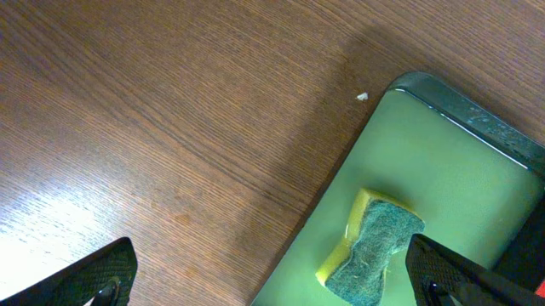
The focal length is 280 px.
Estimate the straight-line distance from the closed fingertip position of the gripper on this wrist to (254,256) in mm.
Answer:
177

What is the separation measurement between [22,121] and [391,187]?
34.3 cm

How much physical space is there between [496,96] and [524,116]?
32 mm

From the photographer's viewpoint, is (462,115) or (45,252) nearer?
(462,115)

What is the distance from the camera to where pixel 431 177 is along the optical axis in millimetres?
250

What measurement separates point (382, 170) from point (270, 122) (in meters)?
0.11

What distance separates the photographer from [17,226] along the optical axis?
25.8 centimetres

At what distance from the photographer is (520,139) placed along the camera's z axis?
215mm

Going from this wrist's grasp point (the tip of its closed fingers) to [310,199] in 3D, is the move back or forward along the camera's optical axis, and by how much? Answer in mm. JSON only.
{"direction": "forward", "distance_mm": 160}

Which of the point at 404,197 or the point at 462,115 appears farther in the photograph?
the point at 404,197

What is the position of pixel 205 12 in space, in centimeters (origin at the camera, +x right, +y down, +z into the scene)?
(-6.0, -12.6, 24.5)

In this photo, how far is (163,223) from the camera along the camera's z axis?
0.846 feet

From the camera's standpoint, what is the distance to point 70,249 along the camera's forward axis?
0.853ft

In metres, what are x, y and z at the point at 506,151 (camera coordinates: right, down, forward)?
(0.208, -0.002, 0.244)

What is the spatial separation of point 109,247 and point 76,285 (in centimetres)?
1.6

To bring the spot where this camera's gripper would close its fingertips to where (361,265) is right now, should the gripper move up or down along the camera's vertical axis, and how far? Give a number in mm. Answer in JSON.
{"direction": "down", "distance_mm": 61}

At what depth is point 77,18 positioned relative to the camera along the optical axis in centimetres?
24.5

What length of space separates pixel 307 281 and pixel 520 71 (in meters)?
0.27

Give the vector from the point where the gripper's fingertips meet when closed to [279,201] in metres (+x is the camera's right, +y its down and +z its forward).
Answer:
(0.007, 0.011, 0.161)

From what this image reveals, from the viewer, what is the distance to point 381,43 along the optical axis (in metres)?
0.25

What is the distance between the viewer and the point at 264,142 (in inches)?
9.93

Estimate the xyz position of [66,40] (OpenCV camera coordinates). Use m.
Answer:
(-0.186, -0.102, 0.246)

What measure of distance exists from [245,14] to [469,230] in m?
0.28

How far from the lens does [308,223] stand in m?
0.25
